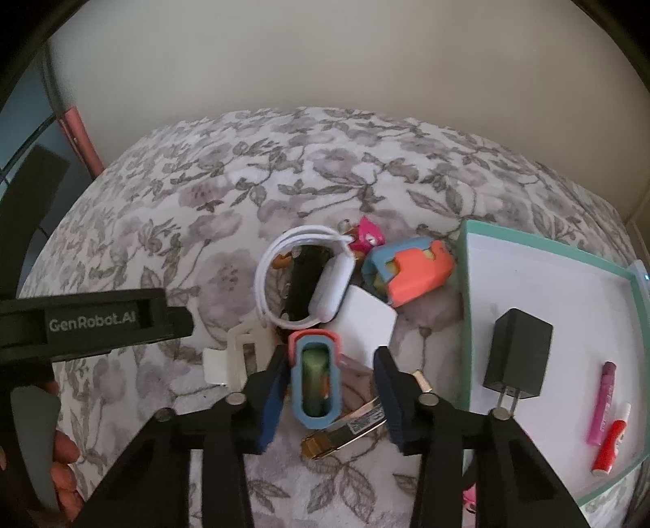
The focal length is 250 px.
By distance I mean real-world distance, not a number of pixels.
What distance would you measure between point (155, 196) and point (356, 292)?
343 millimetres

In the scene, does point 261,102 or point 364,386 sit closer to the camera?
point 364,386

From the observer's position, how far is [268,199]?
250 millimetres

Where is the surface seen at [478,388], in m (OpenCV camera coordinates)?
(0.100, 0.069, 0.137)

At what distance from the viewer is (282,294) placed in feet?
0.622

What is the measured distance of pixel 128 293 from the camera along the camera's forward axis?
71 mm

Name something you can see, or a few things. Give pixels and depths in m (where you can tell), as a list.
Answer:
- gold bar (345, 431): 0.120 m
- floral blanket (203, 203): 0.261 m
- pink tube (603, 402)
- teal-rimmed white tray (465, 284): 0.155 m
- white cube charger (366, 325): 0.142 m
- white clip (232, 358): 0.143 m

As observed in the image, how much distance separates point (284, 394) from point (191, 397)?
0.103 m

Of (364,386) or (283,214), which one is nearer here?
(364,386)

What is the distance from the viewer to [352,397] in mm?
148

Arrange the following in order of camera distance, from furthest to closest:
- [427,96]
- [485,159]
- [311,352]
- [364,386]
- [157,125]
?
[157,125] > [427,96] > [485,159] > [364,386] > [311,352]

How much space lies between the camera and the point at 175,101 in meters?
0.461

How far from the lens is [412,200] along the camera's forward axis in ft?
0.752

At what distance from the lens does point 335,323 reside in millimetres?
136

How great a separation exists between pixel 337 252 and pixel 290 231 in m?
0.028

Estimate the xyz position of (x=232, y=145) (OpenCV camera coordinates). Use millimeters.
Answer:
(-157, -228, 337)

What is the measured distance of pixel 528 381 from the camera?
0.361 ft

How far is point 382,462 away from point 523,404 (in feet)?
0.359
